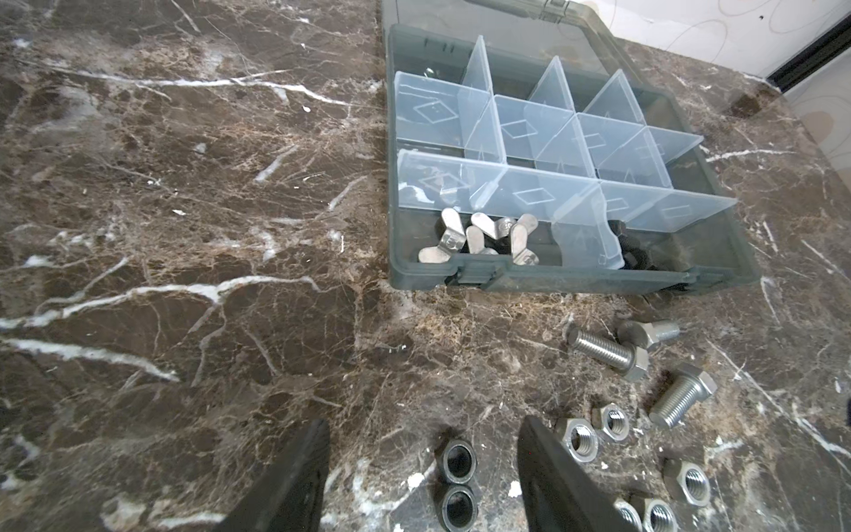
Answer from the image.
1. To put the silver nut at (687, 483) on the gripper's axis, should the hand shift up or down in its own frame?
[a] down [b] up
[a] down
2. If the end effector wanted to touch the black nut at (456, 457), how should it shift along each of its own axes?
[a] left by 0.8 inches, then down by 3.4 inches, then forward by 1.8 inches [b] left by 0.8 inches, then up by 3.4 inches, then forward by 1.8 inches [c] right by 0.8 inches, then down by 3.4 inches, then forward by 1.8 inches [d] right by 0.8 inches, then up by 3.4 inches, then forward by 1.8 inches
[c] right by 0.8 inches, then down by 3.4 inches, then forward by 1.8 inches
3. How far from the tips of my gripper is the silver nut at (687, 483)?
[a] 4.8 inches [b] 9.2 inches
[b] 9.2 inches
